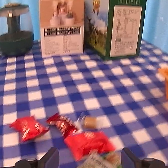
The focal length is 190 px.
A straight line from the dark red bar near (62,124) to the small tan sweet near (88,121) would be five centimetres long.
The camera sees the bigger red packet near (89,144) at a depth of twenty-seven centimetres.
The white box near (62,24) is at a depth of fifty-three centimetres.
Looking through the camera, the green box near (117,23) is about forty-nine centimetres away.
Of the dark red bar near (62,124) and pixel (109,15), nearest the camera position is the dark red bar near (62,124).
